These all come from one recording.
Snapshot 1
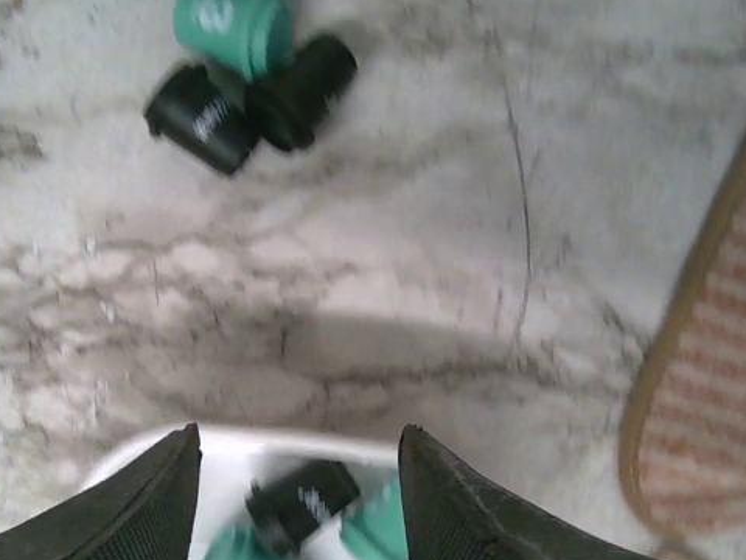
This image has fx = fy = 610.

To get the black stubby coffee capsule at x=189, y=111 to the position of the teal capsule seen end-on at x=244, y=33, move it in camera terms 2.3 cm to the right, 2.8 cm up and 0.7 cm back.
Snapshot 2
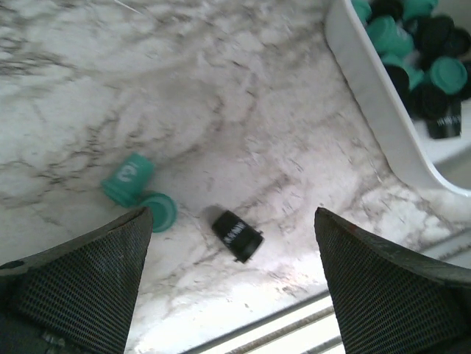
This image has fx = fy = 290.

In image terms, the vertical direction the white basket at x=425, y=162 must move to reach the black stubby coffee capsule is down.
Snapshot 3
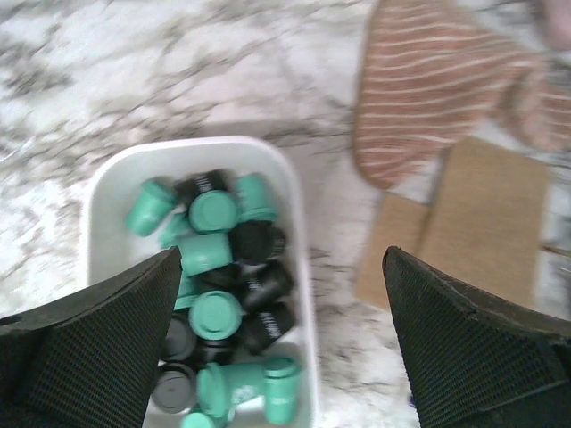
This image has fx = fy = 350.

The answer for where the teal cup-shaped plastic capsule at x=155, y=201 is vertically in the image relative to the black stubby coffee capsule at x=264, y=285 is up.
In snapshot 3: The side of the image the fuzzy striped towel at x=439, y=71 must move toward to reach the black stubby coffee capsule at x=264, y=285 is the left.
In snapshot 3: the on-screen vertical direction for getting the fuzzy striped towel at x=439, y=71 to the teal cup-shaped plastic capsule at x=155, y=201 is down
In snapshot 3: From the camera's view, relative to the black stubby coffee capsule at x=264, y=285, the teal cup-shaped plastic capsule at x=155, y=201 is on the left.
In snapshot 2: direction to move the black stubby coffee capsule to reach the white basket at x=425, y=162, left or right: right
